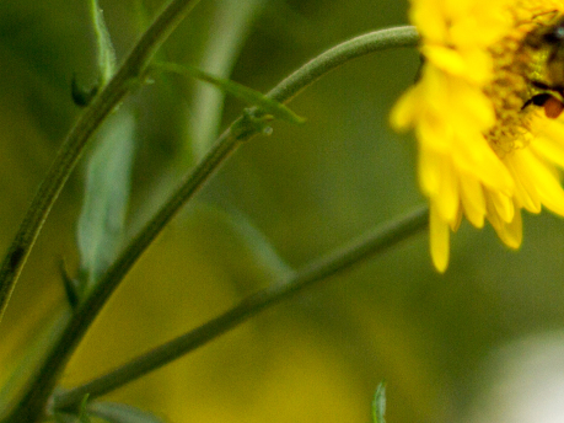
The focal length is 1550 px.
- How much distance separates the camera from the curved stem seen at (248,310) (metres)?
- 0.116m.
